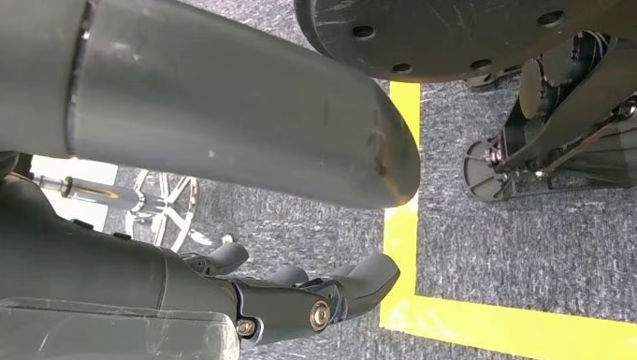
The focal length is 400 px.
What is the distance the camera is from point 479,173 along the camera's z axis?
668 millimetres

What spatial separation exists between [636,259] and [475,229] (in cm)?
19.8

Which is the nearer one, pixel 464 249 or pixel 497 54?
pixel 497 54

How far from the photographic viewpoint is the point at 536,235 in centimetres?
61.5

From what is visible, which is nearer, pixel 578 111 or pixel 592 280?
pixel 578 111

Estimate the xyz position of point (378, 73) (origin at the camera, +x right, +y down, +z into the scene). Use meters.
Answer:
(0.028, -0.050, 0.190)

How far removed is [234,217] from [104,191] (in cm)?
32.9

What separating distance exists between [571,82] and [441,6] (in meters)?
0.249

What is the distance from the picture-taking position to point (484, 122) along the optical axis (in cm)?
69.4

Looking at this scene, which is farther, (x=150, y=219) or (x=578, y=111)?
(x=150, y=219)

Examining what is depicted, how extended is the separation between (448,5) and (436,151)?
61.6 centimetres

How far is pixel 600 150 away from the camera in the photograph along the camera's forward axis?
57.4 cm

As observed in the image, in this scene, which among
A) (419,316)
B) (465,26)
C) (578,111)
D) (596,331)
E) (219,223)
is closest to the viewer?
(465,26)

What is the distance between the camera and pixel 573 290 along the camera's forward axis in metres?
0.576

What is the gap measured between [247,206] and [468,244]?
0.538 m

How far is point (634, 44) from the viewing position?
0.898ft

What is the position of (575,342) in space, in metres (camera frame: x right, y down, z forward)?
(0.338, 0.215, 0.561)

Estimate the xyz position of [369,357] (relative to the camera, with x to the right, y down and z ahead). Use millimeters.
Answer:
(87, 314, 728)

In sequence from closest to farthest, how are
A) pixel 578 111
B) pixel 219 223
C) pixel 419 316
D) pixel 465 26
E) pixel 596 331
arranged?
pixel 465 26
pixel 578 111
pixel 596 331
pixel 419 316
pixel 219 223

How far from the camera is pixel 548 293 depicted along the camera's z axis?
0.592m

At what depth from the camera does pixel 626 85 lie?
0.328m

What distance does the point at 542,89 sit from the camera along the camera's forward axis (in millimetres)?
374

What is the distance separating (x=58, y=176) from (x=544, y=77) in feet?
3.086
